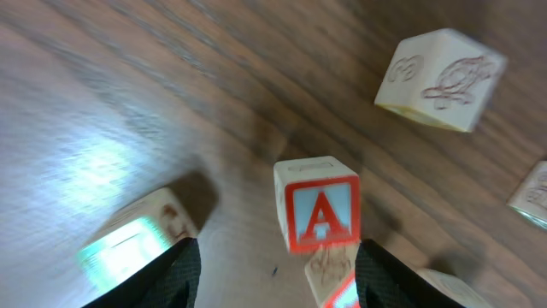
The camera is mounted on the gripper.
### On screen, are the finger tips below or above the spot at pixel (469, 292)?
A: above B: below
A

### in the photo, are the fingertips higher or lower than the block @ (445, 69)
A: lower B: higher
A

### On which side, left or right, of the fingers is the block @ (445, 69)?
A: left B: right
B

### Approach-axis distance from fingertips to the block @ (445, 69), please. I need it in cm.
3 centimeters

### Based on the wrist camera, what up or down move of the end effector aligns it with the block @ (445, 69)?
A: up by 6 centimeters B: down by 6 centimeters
A

